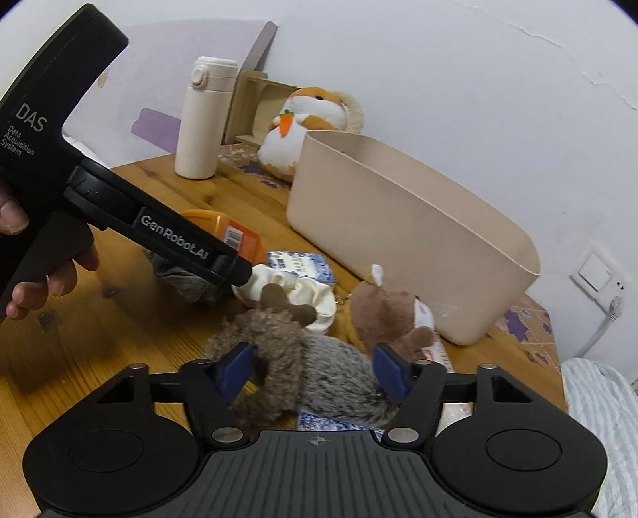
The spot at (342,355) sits 0.19 meters from the camera.
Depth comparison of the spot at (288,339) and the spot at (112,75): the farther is the spot at (112,75).
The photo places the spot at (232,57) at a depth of 0.51 meters.
